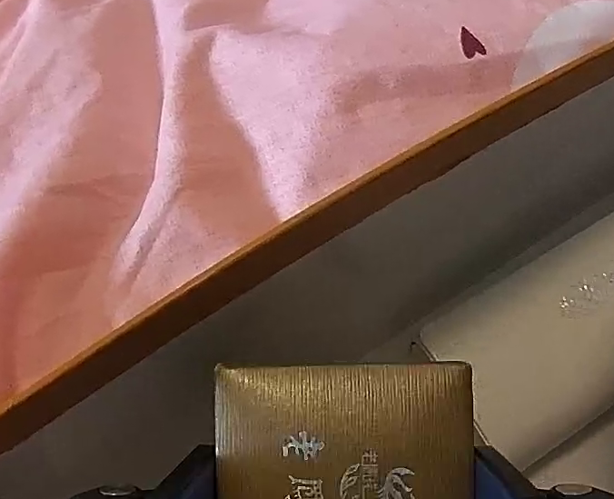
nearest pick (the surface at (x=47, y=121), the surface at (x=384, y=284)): The surface at (x=384, y=284).
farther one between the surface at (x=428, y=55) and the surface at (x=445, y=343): The surface at (x=428, y=55).
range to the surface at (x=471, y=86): 27.3 cm.
